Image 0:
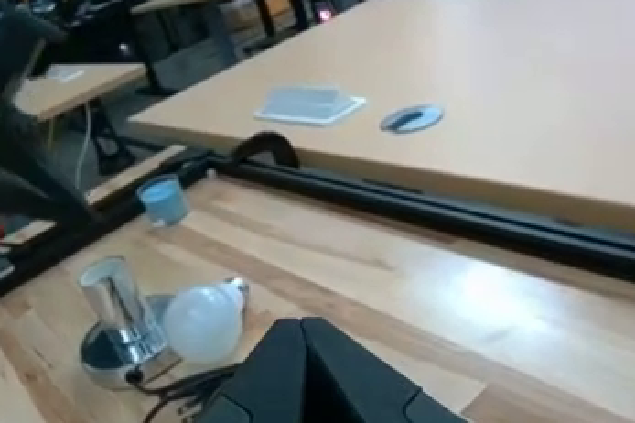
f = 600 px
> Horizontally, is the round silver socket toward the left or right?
left
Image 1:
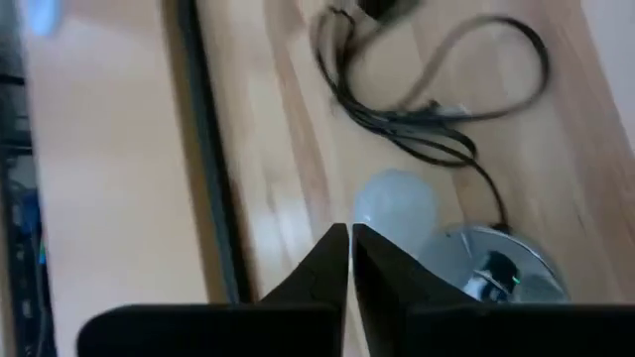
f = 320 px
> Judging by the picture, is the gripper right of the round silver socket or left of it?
left
